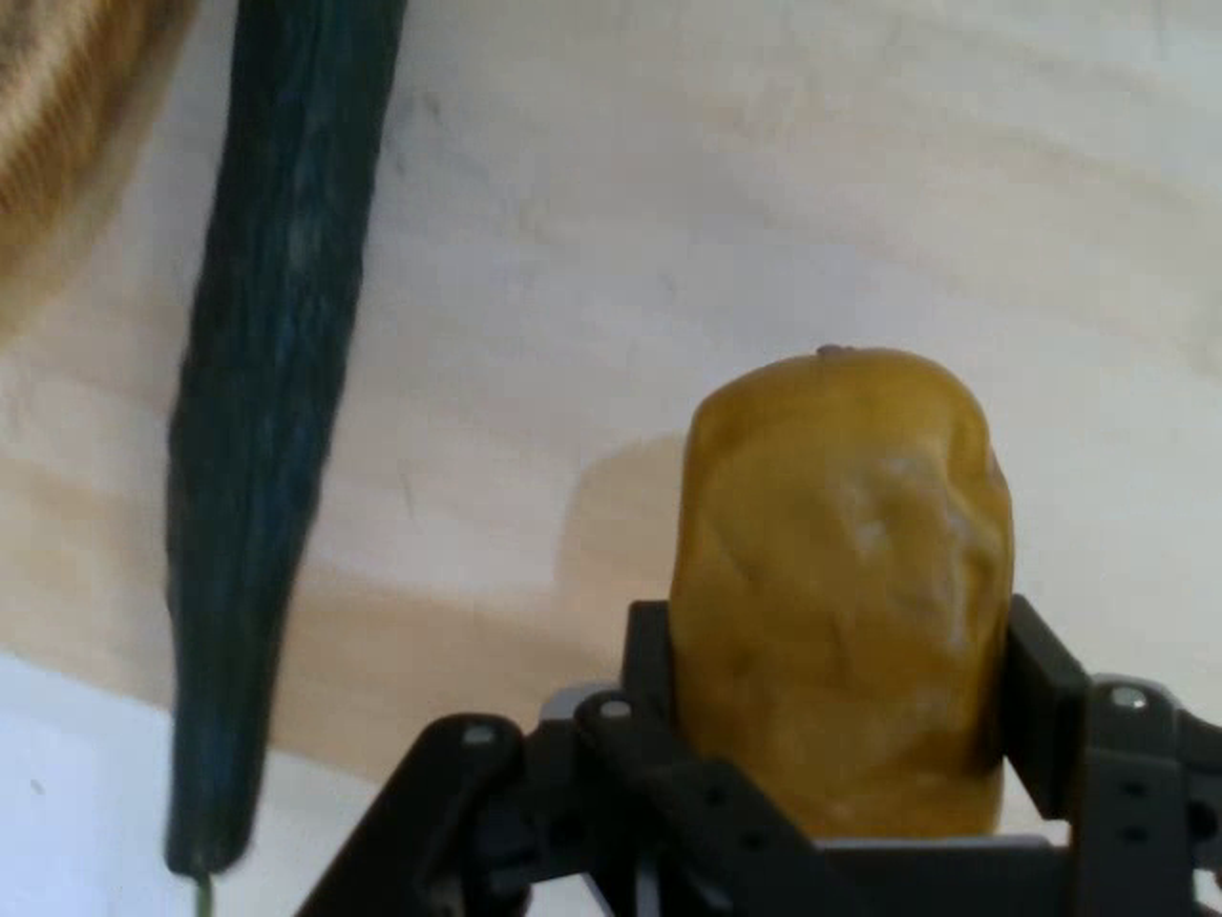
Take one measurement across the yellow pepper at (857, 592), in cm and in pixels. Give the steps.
Real size: about 4.6 cm
Opposite edges: (673, 583), (1007, 601)
Size in pixels = sqrt((1007 - 673)^2 + (601 - 583)^2) = 334 px
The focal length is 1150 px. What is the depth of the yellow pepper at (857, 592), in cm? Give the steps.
Depth = focal length * real size / size in pixels = 1150 * 4.6 / 334 = 15.8 cm
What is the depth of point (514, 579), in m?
0.279
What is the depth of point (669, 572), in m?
0.281
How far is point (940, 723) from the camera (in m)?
0.156
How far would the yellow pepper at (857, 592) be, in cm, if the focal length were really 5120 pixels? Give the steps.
Depth = focal length * real size / size in pixels = 5120 * 4.6 / 334 = 70.5 cm
